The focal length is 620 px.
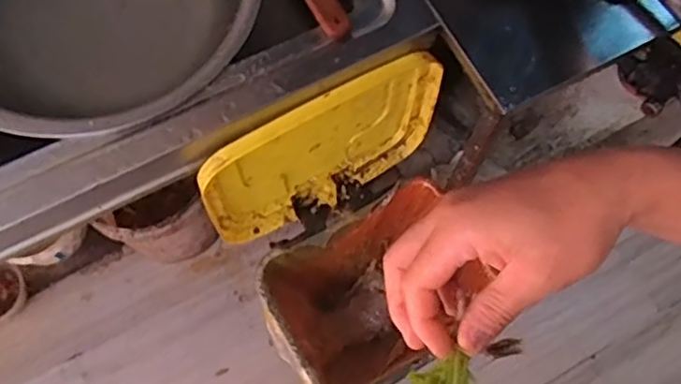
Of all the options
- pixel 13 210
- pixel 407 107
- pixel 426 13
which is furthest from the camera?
pixel 407 107

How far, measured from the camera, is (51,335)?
4.476 feet

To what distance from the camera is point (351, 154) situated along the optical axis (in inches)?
40.62

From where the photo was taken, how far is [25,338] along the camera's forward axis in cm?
135.1

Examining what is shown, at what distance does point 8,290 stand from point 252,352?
55.2cm

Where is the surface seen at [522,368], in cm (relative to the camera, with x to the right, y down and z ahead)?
(40.4, 39.1, 138.4)

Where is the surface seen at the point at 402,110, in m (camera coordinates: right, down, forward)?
(0.095, -0.124, 0.948)

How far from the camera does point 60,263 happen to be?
1.390m

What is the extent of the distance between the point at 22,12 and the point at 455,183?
78.9 centimetres

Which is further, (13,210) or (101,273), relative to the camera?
(101,273)

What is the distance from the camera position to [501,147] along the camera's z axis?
1.255 m

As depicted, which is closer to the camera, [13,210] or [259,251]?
[13,210]

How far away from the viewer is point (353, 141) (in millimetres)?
969

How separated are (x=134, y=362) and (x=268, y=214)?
608mm

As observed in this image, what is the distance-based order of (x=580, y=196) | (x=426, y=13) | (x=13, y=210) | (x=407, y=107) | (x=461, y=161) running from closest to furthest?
(x=580, y=196), (x=13, y=210), (x=426, y=13), (x=407, y=107), (x=461, y=161)

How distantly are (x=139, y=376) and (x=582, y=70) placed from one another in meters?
1.087

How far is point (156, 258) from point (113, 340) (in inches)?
7.81

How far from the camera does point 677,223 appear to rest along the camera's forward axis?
0.348m

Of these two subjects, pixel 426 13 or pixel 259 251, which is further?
pixel 259 251

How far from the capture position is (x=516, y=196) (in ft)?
1.097

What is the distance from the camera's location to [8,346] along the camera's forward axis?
1340 millimetres

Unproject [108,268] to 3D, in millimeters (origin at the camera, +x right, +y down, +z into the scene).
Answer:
(-531, 174, 1426)

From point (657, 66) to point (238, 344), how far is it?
98.8 centimetres
